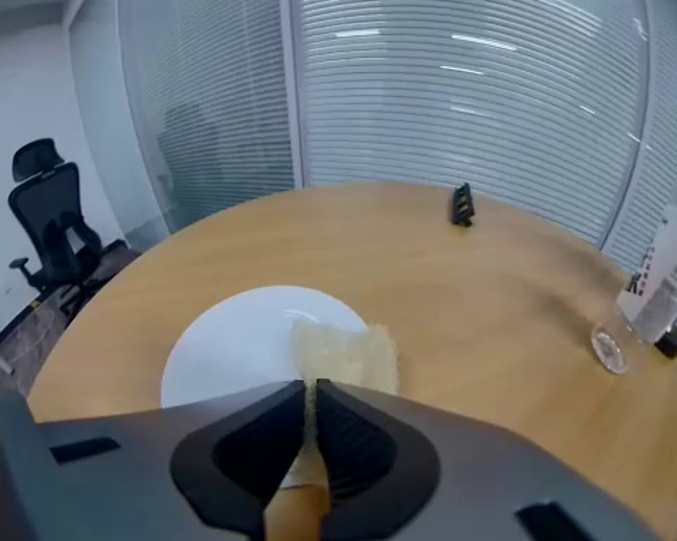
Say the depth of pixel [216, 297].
The depth is 19.9 cm.
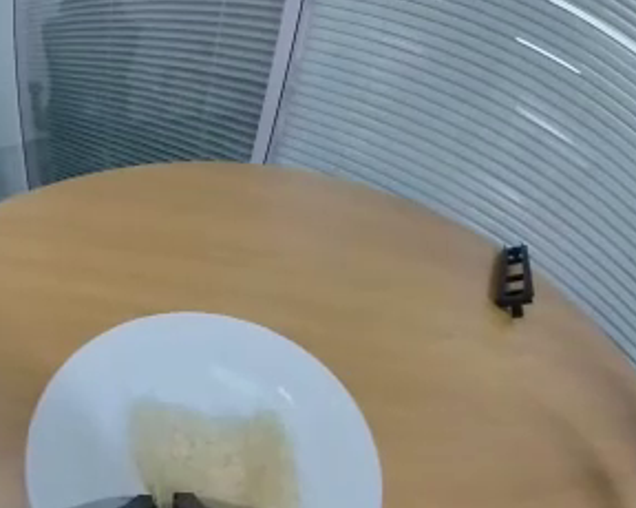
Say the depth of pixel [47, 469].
The depth is 7.9 cm.
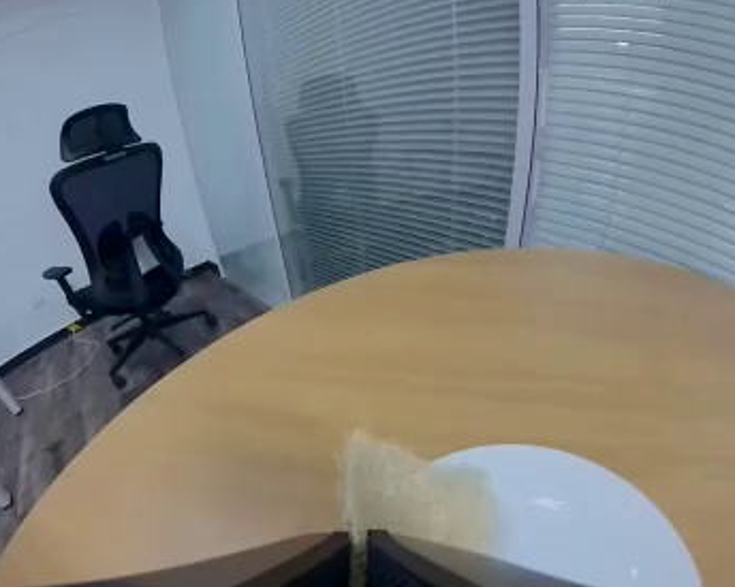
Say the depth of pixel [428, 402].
The depth is 19.2 cm.
